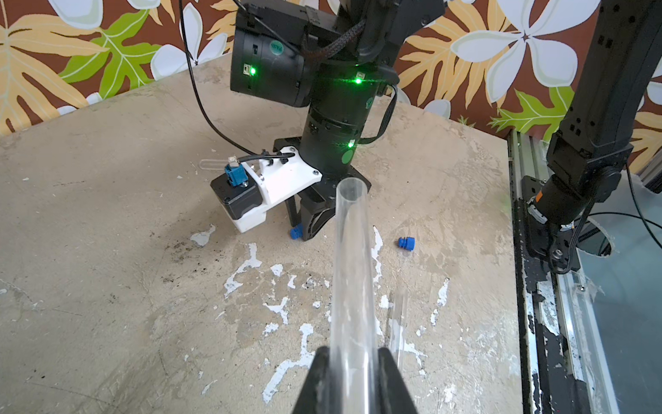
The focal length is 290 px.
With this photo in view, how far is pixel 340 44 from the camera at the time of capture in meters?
0.214

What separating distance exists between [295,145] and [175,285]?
18.2 centimetres

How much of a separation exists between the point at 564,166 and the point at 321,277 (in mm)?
363

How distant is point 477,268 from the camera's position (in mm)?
377

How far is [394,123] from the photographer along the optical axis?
24.31 inches

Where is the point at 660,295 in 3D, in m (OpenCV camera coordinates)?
(0.474, 0.120, 0.380)

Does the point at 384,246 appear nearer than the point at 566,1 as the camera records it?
Yes

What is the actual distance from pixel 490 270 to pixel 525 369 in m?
0.117

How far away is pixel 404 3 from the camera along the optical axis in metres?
0.191

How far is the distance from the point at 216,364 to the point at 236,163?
6.51 inches

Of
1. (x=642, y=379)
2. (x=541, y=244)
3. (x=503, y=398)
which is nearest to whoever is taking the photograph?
(x=503, y=398)

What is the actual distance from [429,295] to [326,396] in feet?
0.976

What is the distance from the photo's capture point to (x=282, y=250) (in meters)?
0.354

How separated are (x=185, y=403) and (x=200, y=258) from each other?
0.133 m

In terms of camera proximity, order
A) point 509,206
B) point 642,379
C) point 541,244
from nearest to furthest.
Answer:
point 642,379 < point 541,244 < point 509,206

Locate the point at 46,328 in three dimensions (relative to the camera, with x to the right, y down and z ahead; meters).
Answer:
(-0.242, 0.097, 0.269)

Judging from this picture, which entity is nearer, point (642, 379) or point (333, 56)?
point (333, 56)

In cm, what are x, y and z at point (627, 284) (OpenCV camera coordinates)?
(43.1, 10.5, 38.8)

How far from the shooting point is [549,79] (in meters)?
0.580

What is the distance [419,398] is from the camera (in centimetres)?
26.3

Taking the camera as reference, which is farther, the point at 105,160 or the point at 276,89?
the point at 105,160

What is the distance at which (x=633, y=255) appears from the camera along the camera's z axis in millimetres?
431

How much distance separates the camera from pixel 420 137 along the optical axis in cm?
59.3
